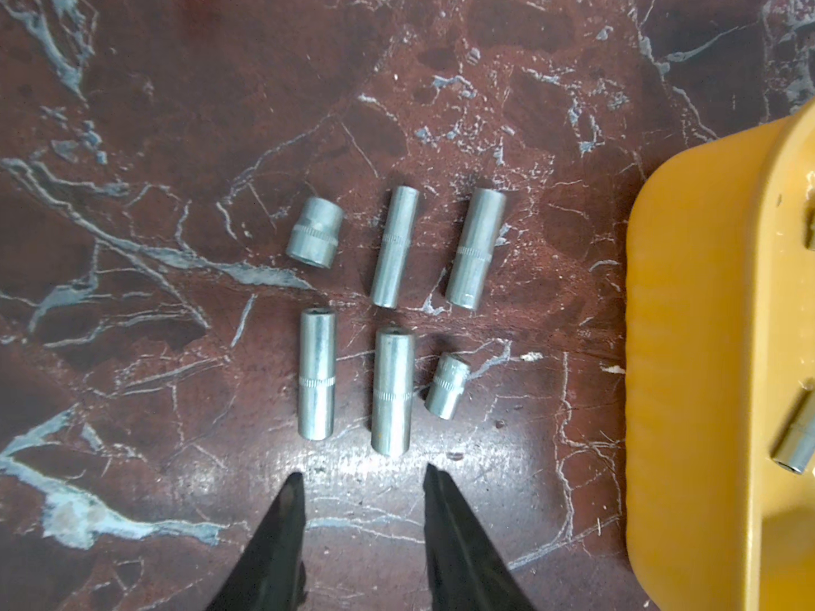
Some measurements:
am i left of the storage box at (702, 347) Yes
